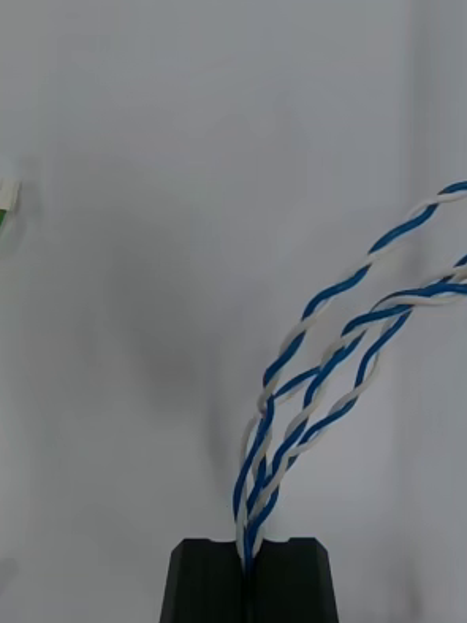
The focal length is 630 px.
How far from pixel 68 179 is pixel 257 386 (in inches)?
2.14

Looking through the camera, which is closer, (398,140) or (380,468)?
(398,140)

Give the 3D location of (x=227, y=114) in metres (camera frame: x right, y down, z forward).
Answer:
(-0.001, -0.035, 0.110)

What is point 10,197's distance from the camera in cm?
11.5

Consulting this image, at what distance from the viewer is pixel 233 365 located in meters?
0.127

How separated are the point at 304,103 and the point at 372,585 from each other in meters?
0.106

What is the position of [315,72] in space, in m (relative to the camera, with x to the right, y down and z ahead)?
(0.015, -0.042, 0.107)

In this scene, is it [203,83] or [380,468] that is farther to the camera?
[380,468]

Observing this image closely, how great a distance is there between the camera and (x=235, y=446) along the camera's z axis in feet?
0.435

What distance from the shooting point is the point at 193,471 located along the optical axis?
0.135m

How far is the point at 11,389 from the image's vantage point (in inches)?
5.08

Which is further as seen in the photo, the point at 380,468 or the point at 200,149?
the point at 380,468

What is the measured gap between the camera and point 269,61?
10.7cm

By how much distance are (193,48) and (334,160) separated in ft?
0.106

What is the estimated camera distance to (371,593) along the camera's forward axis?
145 millimetres

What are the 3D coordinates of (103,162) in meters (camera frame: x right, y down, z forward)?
(-0.024, -0.027, 0.113)

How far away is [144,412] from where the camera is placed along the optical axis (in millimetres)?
130

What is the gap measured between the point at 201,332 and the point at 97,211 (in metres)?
0.031

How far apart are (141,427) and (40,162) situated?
56 millimetres

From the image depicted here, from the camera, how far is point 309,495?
0.447ft

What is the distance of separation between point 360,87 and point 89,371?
0.075 m
